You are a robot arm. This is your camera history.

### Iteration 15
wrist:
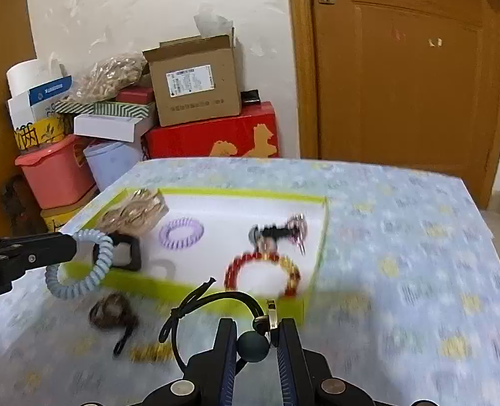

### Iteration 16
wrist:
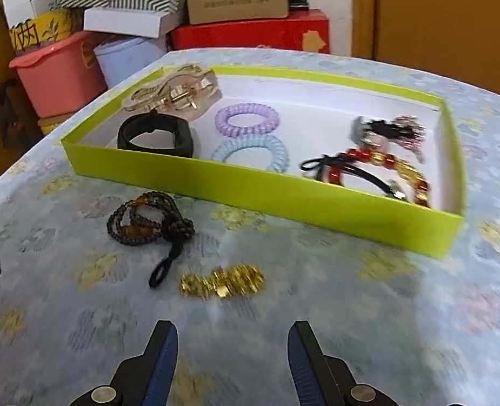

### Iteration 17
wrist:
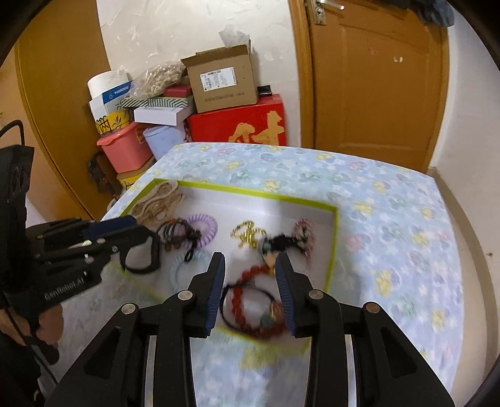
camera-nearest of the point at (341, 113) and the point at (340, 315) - the point at (340, 315)
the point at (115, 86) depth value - 58.5 cm
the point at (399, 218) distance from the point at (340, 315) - 21.8 cm
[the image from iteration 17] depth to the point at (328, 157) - 30.9 cm
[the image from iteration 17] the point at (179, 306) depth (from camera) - 6.9 cm
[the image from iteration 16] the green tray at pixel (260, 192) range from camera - 18.2 cm
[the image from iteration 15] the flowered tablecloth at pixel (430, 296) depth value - 22.8 cm
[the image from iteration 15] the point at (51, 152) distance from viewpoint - 77.0 cm
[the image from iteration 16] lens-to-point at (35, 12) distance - 62.5 cm
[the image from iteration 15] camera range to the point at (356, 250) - 29.3 cm
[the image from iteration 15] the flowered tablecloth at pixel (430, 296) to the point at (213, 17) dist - 81.0 cm
